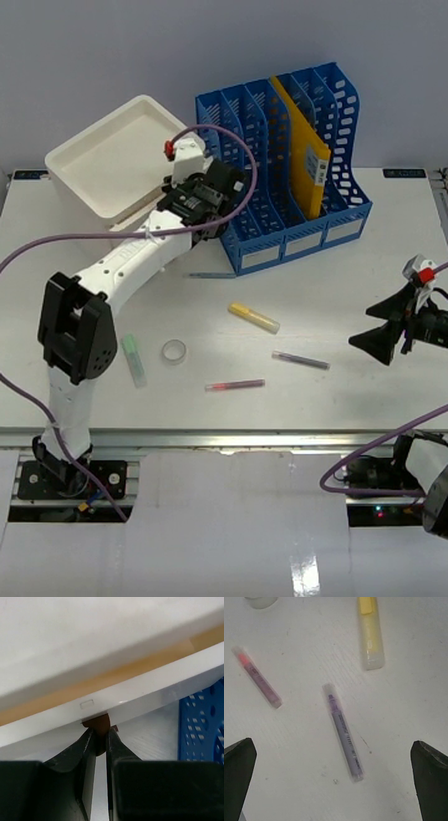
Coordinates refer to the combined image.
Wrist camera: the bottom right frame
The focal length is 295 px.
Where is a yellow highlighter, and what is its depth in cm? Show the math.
Location: (370, 640)
Edge pixels: (360, 630), (380, 628)
Size in pixels = √((380 - 360)² + (630 - 628)²) = 20 px
Physical size ≈ 2.5 cm
Depth = focal length · physical size / size in pixels = 295 · 2.5 / 20 = 36.9 cm
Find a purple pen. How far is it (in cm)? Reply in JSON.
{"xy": [343, 732], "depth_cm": 32.5}
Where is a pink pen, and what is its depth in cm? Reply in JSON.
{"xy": [258, 676], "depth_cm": 38.3}
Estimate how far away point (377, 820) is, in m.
0.288
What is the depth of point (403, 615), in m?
0.373
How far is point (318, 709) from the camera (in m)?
0.351
